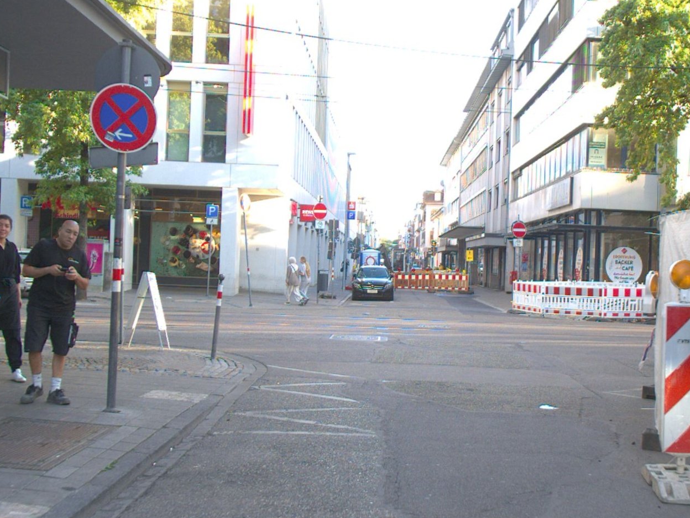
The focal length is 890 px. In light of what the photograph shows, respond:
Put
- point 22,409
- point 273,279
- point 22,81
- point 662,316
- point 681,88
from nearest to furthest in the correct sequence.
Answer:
point 662,316, point 22,409, point 22,81, point 681,88, point 273,279

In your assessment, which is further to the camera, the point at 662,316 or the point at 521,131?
the point at 521,131

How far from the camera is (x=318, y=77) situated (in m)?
51.2

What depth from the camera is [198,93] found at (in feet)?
109

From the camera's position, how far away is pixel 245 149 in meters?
33.2

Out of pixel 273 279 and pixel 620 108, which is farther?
pixel 273 279

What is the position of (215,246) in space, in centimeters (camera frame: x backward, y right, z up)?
(-3697, -526, 49)

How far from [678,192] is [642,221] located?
6.59 m

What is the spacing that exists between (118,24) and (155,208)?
28.5 metres

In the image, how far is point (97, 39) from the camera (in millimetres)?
9408

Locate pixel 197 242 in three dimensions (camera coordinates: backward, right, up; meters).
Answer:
(-36.98, -5.98, 0.63)

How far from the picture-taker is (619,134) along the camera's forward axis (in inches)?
1135

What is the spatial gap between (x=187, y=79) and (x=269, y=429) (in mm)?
26616

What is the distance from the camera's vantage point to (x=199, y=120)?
33291mm

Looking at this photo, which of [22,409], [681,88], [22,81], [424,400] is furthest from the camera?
[681,88]

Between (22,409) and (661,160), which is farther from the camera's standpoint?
(661,160)

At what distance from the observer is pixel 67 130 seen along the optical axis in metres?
28.0

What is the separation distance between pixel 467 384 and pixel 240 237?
75.6 feet

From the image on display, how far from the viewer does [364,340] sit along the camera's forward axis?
17873 millimetres

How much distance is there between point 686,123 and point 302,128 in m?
18.6

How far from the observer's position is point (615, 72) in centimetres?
2726

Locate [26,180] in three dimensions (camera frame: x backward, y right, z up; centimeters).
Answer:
(-3355, -1158, 273)

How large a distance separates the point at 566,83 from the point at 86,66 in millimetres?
29119
